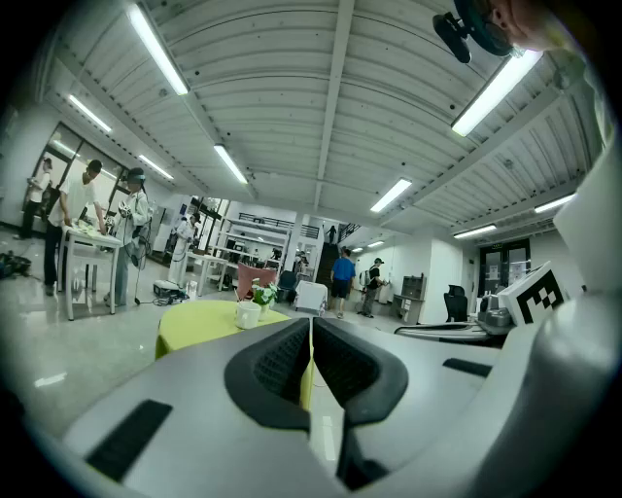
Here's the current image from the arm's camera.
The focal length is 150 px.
**Question:** I need to know which of the surface at x=294, y=309 and the surface at x=306, y=229 is farther from the camera.
A. the surface at x=306, y=229
B. the surface at x=294, y=309
**Answer:** A. the surface at x=306, y=229

**Question:** How far is the surface at x=267, y=195 from where the picture was taken?
A. 218 cm
B. 460 cm
**Answer:** B. 460 cm

**Question:** Determine the distance from the surface at x=267, y=195 to the surface at x=392, y=285.
A. 350 cm
B. 546 cm
**Answer:** B. 546 cm

**Question:** The surface at x=398, y=124 vs the surface at x=306, y=177: is the first one farther from the camera?
A. Yes
B. No
**Answer:** B. No

